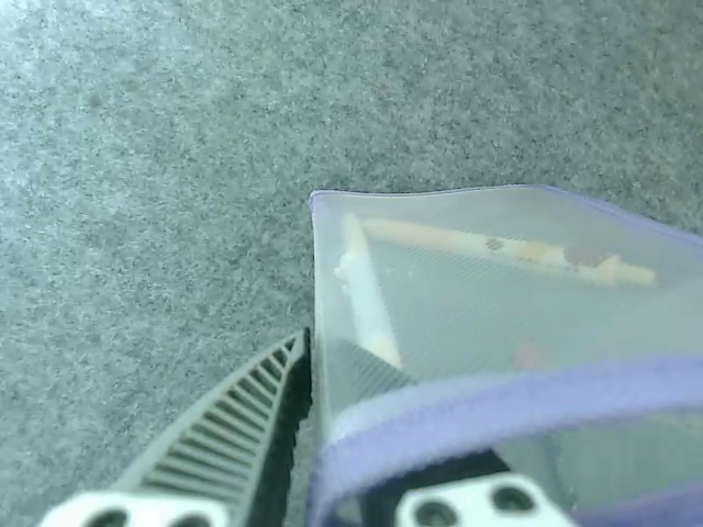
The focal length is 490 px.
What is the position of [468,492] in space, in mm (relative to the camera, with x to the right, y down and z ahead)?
(17, 33, 71)

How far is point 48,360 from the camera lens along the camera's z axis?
239 mm

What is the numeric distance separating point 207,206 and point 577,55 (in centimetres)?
24.4

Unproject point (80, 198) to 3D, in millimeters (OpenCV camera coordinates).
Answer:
(-133, -32, 246)

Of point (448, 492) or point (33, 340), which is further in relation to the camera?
point (33, 340)

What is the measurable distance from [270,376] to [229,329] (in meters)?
0.153

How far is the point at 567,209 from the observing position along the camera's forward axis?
0.978 feet

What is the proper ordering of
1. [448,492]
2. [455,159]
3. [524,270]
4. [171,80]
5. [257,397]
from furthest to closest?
[455,159]
[171,80]
[524,270]
[257,397]
[448,492]

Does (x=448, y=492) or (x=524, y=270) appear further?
(x=524, y=270)

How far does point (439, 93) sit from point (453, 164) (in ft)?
0.136

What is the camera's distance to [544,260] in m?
0.240

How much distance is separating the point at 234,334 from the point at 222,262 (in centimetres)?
3.8

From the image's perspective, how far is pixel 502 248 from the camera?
0.788ft

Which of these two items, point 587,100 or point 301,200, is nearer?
point 301,200

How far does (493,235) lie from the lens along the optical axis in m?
0.245

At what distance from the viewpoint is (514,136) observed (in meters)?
0.299

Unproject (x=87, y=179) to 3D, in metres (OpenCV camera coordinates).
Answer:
(-0.130, -0.041, 0.247)

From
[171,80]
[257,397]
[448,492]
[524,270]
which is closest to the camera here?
[448,492]

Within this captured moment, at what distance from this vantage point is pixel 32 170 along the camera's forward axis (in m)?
0.242

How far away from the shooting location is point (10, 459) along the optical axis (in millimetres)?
234

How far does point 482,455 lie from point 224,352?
7.72 inches

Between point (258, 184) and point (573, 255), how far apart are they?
164mm

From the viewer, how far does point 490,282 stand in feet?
0.747
